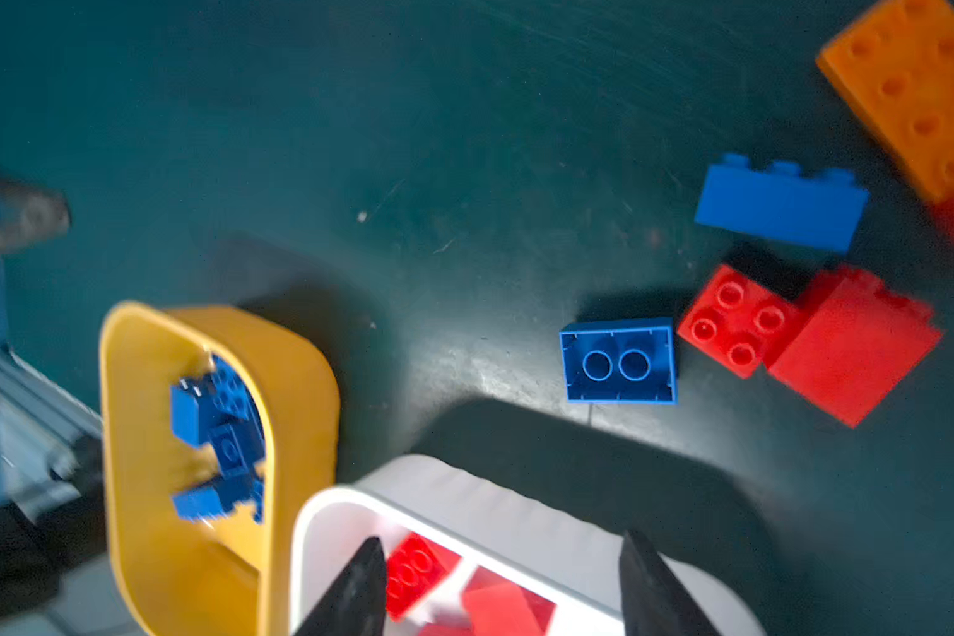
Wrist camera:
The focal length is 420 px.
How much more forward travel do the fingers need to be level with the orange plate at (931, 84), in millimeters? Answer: 92 millimeters
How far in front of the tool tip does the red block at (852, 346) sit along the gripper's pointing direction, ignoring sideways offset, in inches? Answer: 2.4 inches
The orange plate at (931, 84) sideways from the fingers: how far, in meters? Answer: 0.146 meters right
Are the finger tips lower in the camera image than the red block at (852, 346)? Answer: yes
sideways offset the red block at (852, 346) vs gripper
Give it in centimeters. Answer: 12.4 centimeters right
